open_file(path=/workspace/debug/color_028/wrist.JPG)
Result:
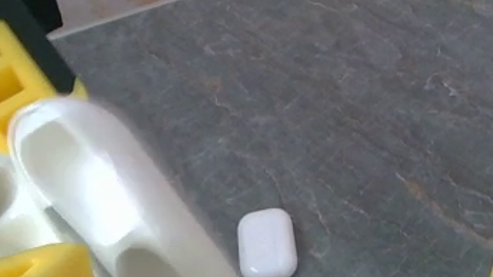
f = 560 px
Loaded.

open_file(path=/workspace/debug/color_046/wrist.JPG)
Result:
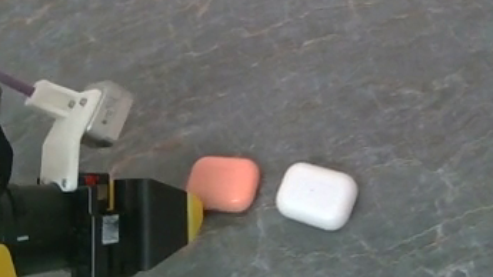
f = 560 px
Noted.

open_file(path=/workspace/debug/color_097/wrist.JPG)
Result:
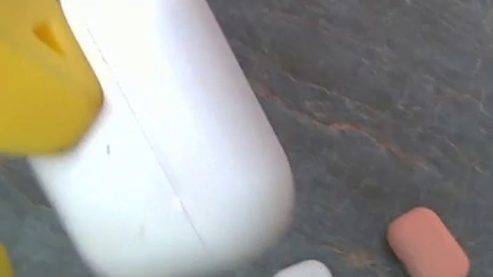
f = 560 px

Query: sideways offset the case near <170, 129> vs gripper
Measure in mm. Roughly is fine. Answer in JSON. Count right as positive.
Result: {"right_mm": -20}
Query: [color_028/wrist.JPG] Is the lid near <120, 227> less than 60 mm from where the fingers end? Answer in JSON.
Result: {"value": true}
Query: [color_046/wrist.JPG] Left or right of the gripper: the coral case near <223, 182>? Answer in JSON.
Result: {"value": "left"}
